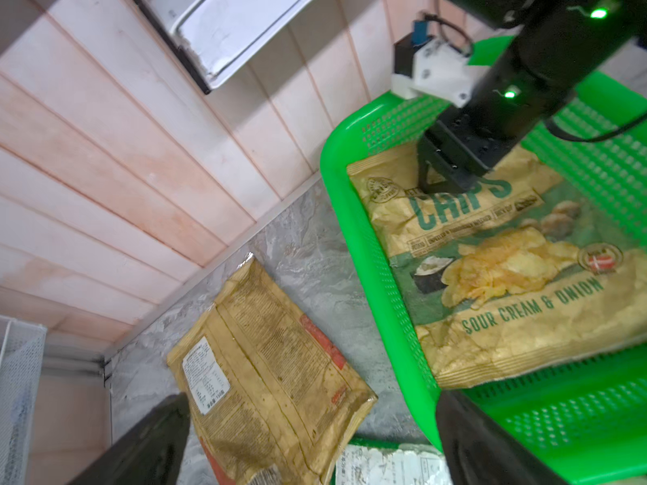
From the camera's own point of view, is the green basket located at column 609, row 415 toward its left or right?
Right
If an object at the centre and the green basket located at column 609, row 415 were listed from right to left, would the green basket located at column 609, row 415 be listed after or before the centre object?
Before
